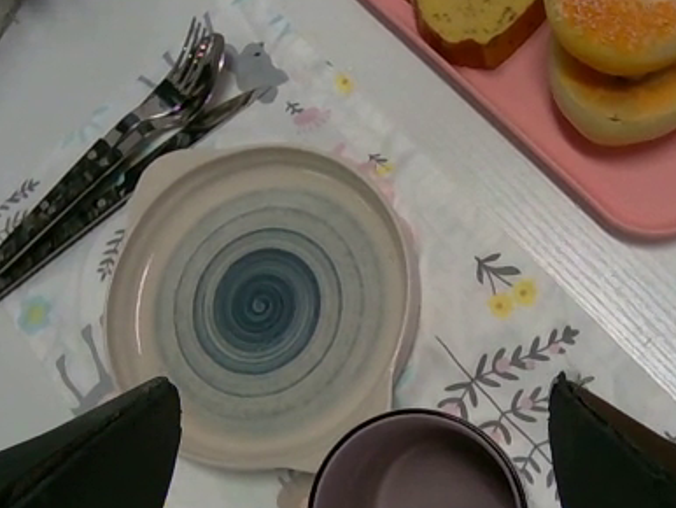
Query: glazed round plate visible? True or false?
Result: true
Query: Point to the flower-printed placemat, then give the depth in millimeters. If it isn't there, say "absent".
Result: (533,365), 344 mm
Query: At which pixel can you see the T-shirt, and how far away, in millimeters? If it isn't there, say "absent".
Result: absent
